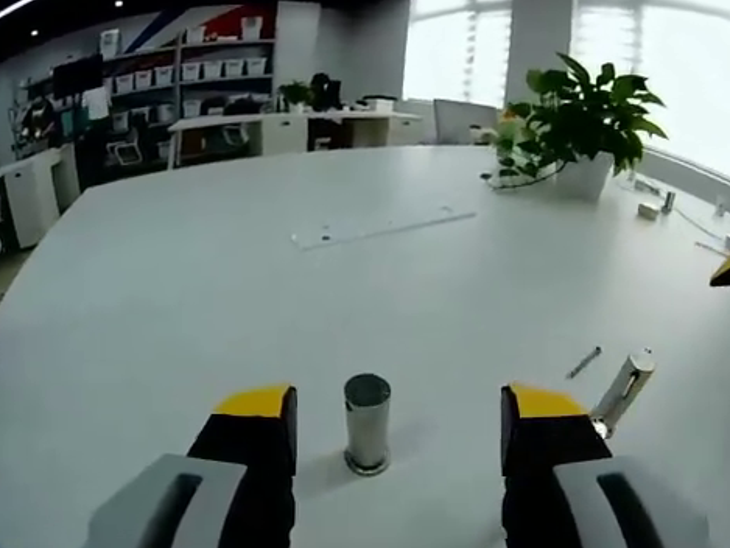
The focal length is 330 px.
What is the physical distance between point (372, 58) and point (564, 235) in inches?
202.00

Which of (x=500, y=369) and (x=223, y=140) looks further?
(x=223, y=140)

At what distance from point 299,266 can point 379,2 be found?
5515 millimetres

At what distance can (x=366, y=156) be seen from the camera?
88.7 cm

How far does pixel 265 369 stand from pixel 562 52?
9.755 feet

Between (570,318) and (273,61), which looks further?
(273,61)

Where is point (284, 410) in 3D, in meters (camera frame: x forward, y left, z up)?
(0.095, 0.026, -0.043)

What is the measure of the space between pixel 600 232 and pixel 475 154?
0.680 metres

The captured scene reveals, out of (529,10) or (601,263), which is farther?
(529,10)

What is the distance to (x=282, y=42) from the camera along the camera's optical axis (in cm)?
433.8

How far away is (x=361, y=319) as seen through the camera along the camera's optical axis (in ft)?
0.913

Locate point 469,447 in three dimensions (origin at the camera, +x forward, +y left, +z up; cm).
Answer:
(17.1, -5.9, -10.6)

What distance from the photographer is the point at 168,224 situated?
434 mm

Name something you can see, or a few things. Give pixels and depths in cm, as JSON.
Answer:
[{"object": "potted plant", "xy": [581, 114], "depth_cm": 57.4}]

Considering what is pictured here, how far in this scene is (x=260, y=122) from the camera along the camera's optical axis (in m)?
2.607

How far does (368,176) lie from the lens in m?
0.689

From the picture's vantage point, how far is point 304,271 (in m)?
0.342

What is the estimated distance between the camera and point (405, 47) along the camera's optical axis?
3.673m
